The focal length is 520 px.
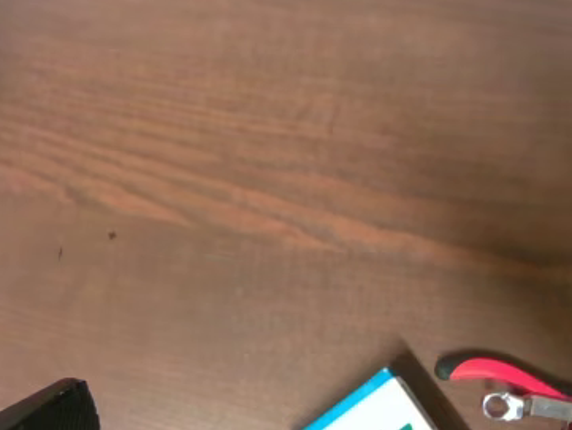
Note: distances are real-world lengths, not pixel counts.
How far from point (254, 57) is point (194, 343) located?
8.50 inches

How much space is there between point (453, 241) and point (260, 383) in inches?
5.86

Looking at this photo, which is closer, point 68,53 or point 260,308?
point 260,308

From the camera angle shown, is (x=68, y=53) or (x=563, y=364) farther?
(x=68, y=53)

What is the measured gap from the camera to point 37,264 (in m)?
0.368

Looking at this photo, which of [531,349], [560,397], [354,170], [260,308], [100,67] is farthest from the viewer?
[100,67]

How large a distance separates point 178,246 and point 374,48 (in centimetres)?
20.3

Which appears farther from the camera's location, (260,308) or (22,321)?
(22,321)

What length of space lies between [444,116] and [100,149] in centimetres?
25.1

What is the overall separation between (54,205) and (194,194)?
0.340 ft

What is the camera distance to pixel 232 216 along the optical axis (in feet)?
1.163

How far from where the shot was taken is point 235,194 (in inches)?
14.17

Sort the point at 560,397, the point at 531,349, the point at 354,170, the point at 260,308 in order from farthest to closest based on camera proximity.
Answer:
the point at 354,170 > the point at 260,308 > the point at 531,349 > the point at 560,397

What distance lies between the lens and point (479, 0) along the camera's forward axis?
1.252 feet

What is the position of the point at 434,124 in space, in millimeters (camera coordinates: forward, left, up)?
(351, -104, 63)

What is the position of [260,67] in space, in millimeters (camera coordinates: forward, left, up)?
(395, 18, 111)

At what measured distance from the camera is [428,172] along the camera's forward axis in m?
0.340

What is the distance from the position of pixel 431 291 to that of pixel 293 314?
8.7 centimetres

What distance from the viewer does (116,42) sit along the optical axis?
430 mm

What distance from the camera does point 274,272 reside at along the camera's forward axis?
33.4 cm

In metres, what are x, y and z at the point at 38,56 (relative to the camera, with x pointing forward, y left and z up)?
(0.439, 0.200, 0.129)

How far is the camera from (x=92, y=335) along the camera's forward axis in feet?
1.122

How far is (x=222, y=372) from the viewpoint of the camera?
318 mm
